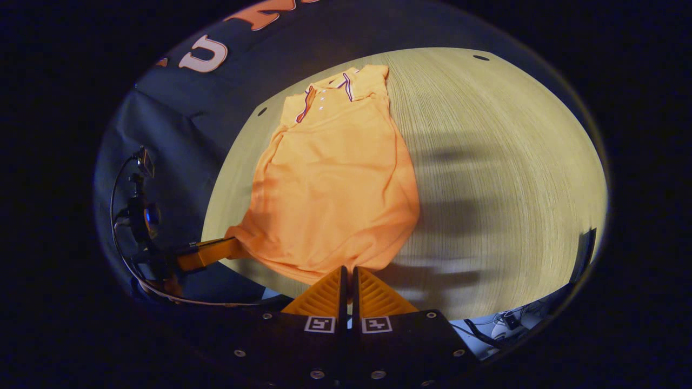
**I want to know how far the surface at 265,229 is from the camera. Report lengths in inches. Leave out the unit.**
9.3

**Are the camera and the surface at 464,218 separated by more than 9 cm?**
yes

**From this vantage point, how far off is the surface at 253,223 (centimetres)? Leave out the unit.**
25.0

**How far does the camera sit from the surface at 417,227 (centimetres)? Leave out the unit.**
16.3

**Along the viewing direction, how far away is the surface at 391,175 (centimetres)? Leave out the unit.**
18.9

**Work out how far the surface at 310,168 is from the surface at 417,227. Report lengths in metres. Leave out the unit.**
0.168

